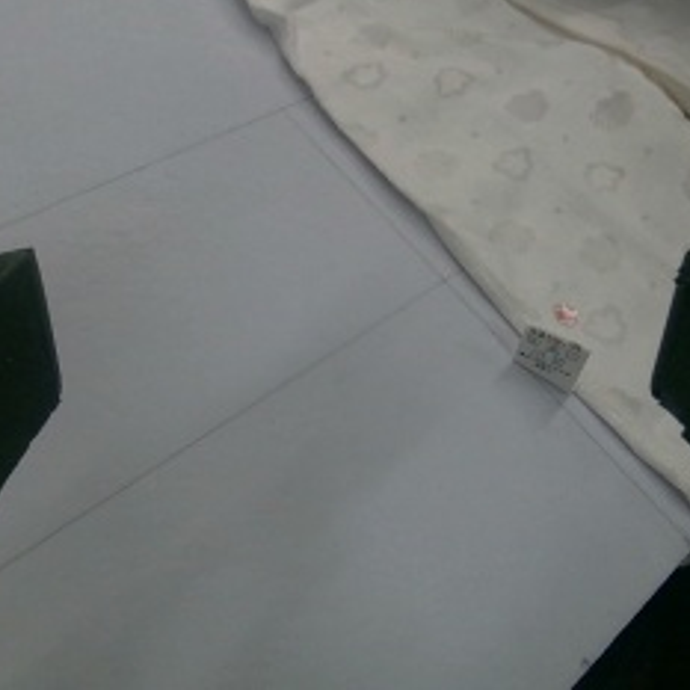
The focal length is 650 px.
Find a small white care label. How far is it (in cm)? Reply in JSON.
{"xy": [552, 356], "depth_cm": 19.1}
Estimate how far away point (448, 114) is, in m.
0.249
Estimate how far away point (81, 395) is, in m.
0.177
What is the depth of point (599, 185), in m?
0.245
